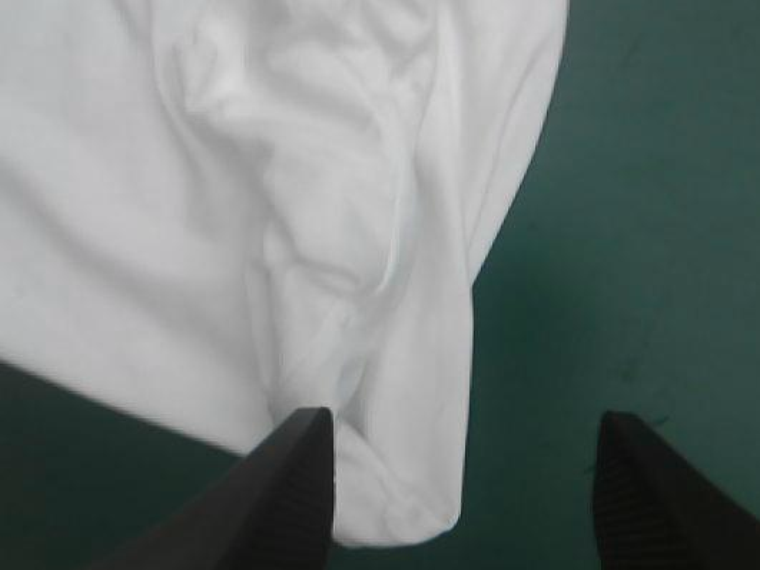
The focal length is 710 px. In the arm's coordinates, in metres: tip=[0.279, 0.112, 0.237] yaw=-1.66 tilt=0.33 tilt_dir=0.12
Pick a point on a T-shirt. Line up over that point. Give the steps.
T-shirt: pixel (213, 179)
Going straight down, the gripper lands at: (487, 343)
Offset right in the picture: about -0.107 m
Offset up in the picture: about 0.062 m
Picture right, in the arm's axes = (cos(yaw), sin(yaw)) = (cos(-1.66), sin(-1.66)) = (-0.089, -0.996)
Picture up, in the arm's axes = (-sin(yaw), cos(yaw)) = (0.996, -0.089)
Move = offset right * picture right + offset up * picture up = -0.107 * (-0.089, -0.996) + 0.062 * (0.996, -0.089) = (0.071, 0.101) m
New position = tip + move = (0.279, 0.112) + (0.071, 0.101) = (0.350, 0.213) m
Distance to move = sqrt(0.071^2 + 0.101^2) = 0.123 m
Lined up to begin with (within 0.02 m)? 0.123 >= 0.02, so no
